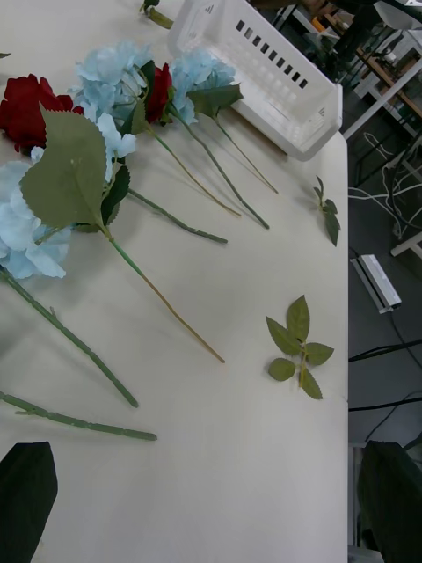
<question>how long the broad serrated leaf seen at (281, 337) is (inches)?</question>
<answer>It's 2.3 in long.</answer>
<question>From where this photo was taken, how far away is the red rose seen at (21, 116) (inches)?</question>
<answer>Somewhere near 13.6 in.</answer>
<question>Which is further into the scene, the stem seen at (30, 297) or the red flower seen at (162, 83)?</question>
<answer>Looks like the red flower.</answer>
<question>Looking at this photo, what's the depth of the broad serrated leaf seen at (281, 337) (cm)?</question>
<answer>The depth is 46.1 cm.</answer>
